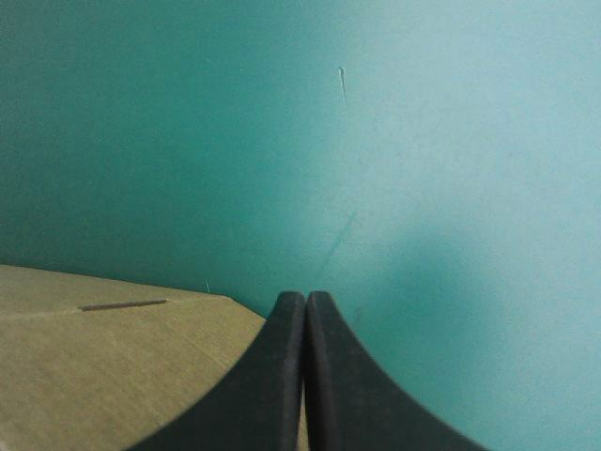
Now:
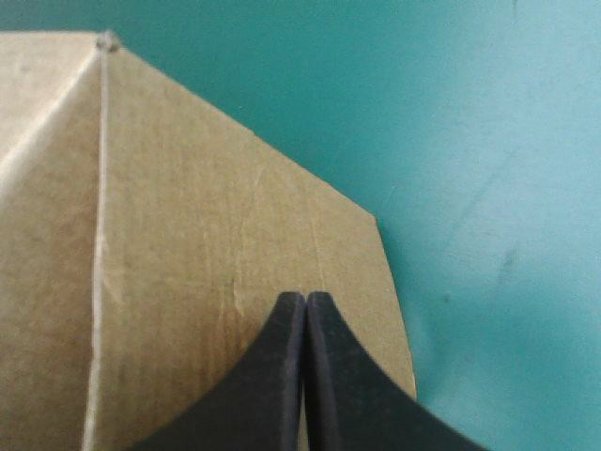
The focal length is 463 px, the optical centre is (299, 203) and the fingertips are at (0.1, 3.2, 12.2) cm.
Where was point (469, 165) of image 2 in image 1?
[315, 230]
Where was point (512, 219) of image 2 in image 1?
[358, 278]
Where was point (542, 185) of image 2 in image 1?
[378, 245]
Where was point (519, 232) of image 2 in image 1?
[365, 290]
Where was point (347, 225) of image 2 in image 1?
[213, 316]
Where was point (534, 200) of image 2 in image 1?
[374, 260]
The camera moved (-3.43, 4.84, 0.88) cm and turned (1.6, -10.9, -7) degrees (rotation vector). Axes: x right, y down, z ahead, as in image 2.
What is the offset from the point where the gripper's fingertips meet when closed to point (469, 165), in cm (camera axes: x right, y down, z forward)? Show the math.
Same point in image 1: (315, 230)
Lens distortion: small
Without the rotation = (315, 230) rotated by (-1.6, 10.9, 7) degrees = (400, 251)
Disparity in y = 251 - 165 = 86 px
Pixels from centre = 251 - 203 = 48 px
Depth = (focal length × move down - pixels from centre × move ahead) / disparity = (463 × 4.84 - 48 × 0.88) / 86 = (2240.92 - 42.24) / 86 = 2198.68 / 86 = 25.6 cm
Right of the camera = (x - centre x) × depth / focal length = (469 - 299) × 25.6 / 463 = 9.4 cm
Down from the camera = (y - centre y) × depth / focal length = (165 - 203) × 25.6 / 463 = -2.1 cm
From the fingertips = (right, down, depth) - fingertips = (9.4, -2.1, 25.6) - (0.1, 3.2, 12.2) = (9.3, -5.3, 13.4) cm
Would the fingertips close on that exact spot? no
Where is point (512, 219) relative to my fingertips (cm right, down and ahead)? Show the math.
Same point in image 1: (358, 278)
Lens distortion: small
Without the rotation = (358, 278) rotated by (-1.6, 10.9, 7) degrees = (440, 307)
Disparity in y = 307 - 219 = 88 px
Pixels from centre = 307 - 203 = 104 px
Depth = (focal length × move down - pixels from centre × move ahead) / disparity = (463 × 4.84 - 104 × 0.88) / 88 = (2240.92 - 91.52) / 88 = 2149.4 / 88 = 24.4 cm
Right of the camera = (x - centre x) × depth / focal length = (512 - 299) × 24.4 / 463 = 11.2 cm
Down from the camera = (y - centre y) × depth / focal length = (219 - 203) × 24.4 / 463 = 0.8 cm
From the fingertips = (right, down, depth) - fingertips = (11.2, 0.8, 24.4) - (0.1, 3.2, 12.2) = (11.1, -2.4, 12.2) cm
Would the fingertips close on that exact spot? no
